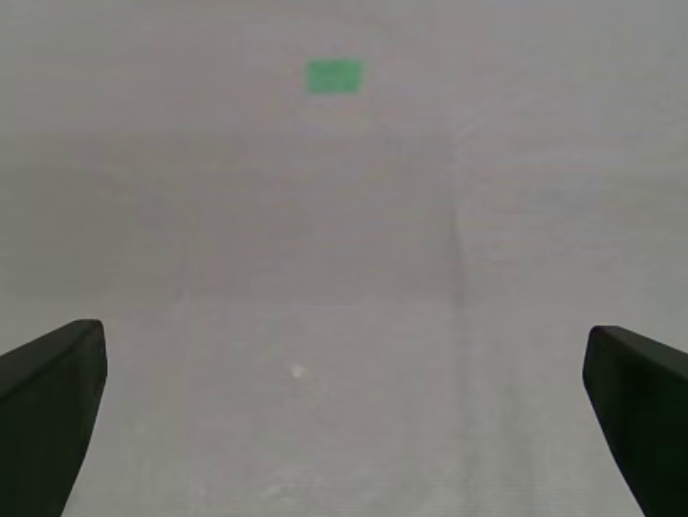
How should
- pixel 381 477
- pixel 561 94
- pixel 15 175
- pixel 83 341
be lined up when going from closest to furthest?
pixel 83 341 < pixel 381 477 < pixel 15 175 < pixel 561 94

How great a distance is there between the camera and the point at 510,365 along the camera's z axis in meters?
0.291

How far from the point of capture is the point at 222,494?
0.260 meters

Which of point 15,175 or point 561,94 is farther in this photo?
point 561,94

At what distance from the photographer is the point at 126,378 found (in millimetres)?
270

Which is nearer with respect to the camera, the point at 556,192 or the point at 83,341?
the point at 83,341

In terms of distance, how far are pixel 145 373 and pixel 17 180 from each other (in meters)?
0.114

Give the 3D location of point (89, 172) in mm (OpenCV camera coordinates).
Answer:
(-122, -41, 300)

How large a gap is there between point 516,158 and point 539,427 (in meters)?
0.126

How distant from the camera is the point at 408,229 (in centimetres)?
30.5

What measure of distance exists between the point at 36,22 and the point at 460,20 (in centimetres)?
22.7

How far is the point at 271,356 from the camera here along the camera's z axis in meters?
0.280

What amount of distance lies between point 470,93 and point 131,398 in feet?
0.718

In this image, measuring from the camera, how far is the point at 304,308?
28.8 centimetres

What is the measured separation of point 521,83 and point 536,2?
0.053 metres

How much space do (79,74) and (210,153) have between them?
8.3cm

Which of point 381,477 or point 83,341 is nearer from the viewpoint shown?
point 83,341

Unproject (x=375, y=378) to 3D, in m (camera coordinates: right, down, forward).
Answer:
(0.013, 0.051, 0.282)

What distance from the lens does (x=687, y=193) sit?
12.70 inches

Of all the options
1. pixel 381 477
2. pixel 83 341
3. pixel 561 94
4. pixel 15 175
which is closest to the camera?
pixel 83 341

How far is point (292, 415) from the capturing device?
0.273 meters

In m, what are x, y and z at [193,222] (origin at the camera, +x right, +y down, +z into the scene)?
(-0.070, -0.017, 0.296)

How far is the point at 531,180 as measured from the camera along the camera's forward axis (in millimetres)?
318
